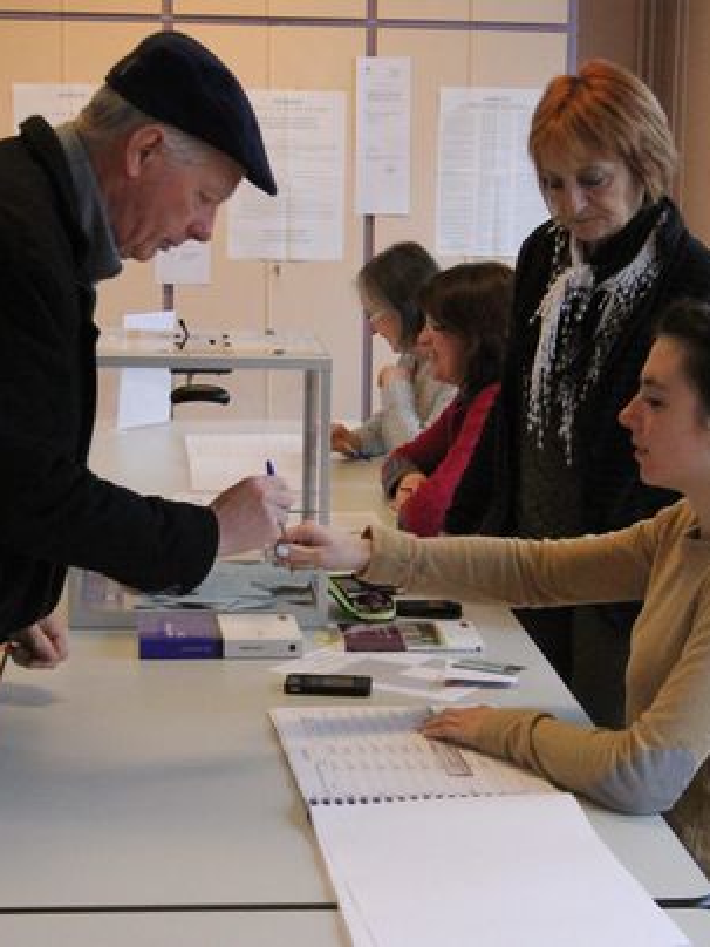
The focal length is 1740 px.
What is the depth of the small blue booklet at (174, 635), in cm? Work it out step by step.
Edge pixels: (136, 636), (222, 636)
Real size ≈ 11.6 cm
Size in pixels = 222 - 136 = 86 px
Depth = focal length * real size / size in pixels = 1740 * 11.6 / 86 = 234.7 cm
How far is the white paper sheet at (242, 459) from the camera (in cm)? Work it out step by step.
Edge pixels: (186, 463), (301, 463)
Real size ≈ 23.5 cm
Size in pixels = 301 - 186 = 115 px
Depth = focal length * real size / size in pixels = 1740 * 23.5 / 115 = 355.6 cm
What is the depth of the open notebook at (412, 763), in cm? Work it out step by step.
Edge pixels: (301, 801), (551, 785)
Real size ≈ 27.6 cm
Size in pixels = sqrt((551 - 301)^2 + (801 - 785)^2) = 251 px
Depth = focal length * real size / size in pixels = 1740 * 27.6 / 251 = 191.3 cm
